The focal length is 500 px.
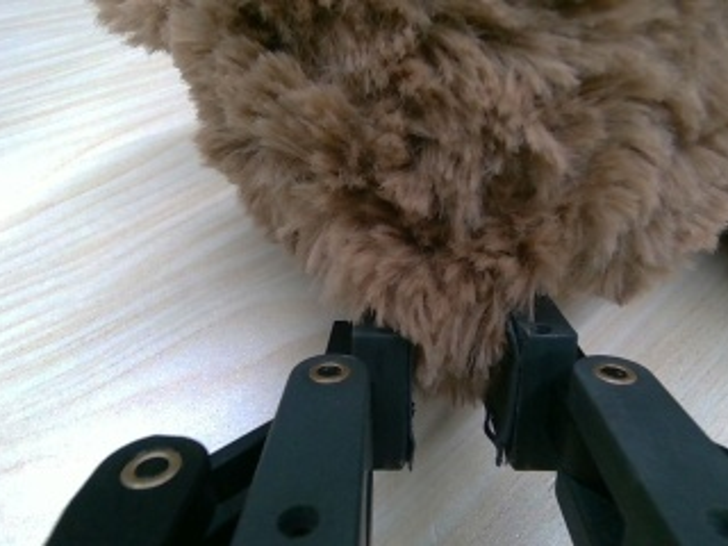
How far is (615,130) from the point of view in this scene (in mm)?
71

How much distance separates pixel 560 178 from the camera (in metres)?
0.073

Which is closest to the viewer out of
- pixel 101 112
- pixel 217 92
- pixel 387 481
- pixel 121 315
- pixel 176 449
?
pixel 176 449

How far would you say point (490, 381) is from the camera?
85mm

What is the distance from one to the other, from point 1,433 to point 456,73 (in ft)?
0.424

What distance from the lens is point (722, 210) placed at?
8.1 cm

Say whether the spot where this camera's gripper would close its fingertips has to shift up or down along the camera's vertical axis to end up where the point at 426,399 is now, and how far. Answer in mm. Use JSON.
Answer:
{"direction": "down", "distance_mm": 23}

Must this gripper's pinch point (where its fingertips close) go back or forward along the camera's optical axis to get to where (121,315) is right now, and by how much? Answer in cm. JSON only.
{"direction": "forward", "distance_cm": 3.1}

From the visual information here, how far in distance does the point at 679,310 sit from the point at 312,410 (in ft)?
0.421

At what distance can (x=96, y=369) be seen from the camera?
0.434 ft

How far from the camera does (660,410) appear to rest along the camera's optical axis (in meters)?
0.060

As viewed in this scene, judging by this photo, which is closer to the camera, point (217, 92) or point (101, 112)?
point (217, 92)

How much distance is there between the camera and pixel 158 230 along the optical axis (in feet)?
0.542

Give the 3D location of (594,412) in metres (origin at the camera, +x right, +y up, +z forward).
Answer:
(0.030, -0.018, 0.062)

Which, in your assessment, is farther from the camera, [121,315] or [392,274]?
[121,315]

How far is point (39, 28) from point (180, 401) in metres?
0.237

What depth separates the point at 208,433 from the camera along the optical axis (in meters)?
0.121

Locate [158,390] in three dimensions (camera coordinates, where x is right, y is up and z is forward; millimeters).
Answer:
(-52, -30, 128)

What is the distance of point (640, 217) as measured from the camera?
0.250 ft

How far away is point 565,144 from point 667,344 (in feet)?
0.307

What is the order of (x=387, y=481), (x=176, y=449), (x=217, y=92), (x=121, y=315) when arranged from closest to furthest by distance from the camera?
(x=176, y=449) → (x=217, y=92) → (x=387, y=481) → (x=121, y=315)

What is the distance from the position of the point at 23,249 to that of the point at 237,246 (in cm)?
6.5

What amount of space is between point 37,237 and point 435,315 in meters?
0.143

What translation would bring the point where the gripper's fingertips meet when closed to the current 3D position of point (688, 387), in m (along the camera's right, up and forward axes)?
(0.069, -0.023, 0.013)

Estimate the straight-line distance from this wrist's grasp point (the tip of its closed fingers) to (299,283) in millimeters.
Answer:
53

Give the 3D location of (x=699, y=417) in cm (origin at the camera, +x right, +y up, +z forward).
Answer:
(8.6, -3.7, 12.0)
